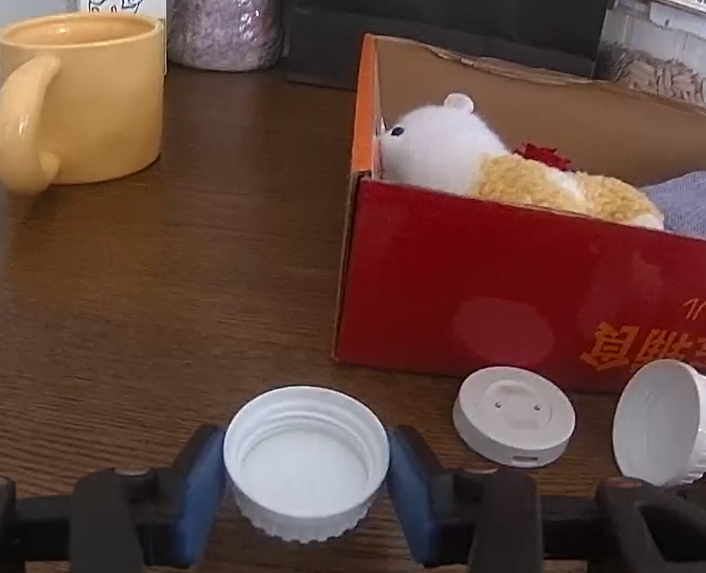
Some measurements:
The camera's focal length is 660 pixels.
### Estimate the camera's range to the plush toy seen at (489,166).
250 mm

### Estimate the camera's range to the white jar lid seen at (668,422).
184 mm

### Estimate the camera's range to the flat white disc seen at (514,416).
204 mm

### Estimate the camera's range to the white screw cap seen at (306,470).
144 mm

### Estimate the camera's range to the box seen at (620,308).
208 mm

